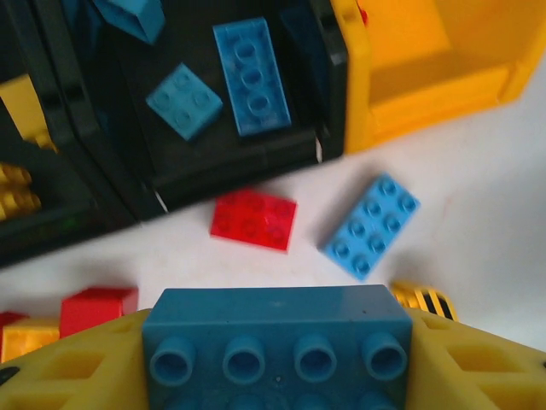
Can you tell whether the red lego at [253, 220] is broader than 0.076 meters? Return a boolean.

False

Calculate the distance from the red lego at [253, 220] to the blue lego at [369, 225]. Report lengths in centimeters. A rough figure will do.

7 centimeters

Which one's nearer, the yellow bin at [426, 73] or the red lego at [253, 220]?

The red lego

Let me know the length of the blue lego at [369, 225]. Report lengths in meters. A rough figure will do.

0.06 meters

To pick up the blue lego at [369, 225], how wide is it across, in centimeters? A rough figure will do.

3 centimeters

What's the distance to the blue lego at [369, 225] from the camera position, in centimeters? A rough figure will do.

21 centimeters

